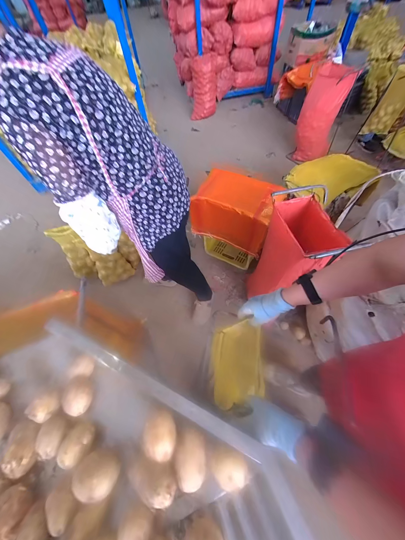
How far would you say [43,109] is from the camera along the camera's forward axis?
1.422 ft

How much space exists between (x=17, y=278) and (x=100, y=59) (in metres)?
2.019

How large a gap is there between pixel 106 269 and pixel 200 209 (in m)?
0.753

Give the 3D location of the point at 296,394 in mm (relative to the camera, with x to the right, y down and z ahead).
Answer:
(455, 603, 966)

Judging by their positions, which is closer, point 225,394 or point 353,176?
point 225,394

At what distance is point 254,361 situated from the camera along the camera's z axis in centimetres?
49.3

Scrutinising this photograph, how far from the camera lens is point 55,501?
1.090ft

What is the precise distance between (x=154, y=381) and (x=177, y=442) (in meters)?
0.108

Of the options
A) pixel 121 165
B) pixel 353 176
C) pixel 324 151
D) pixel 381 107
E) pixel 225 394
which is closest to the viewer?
pixel 225 394

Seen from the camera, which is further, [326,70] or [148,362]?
[326,70]

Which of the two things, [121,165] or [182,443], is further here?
[121,165]

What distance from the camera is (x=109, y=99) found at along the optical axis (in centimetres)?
51.1

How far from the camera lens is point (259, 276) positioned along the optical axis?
1.124 meters

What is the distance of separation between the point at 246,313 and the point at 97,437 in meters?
0.409

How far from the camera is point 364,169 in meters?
1.104

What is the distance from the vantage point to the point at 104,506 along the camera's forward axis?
0.326m

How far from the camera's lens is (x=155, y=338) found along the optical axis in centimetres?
123.2

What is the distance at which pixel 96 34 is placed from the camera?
1.775m

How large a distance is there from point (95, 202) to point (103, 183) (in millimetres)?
60

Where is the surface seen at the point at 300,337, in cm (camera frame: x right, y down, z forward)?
(55.9, 38.8, 114.4)

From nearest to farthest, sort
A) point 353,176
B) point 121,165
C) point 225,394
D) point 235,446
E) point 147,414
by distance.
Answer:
point 235,446, point 147,414, point 225,394, point 121,165, point 353,176

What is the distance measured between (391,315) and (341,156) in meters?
0.951

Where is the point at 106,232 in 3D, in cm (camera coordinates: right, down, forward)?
(-31.9, -12.4, 66.7)
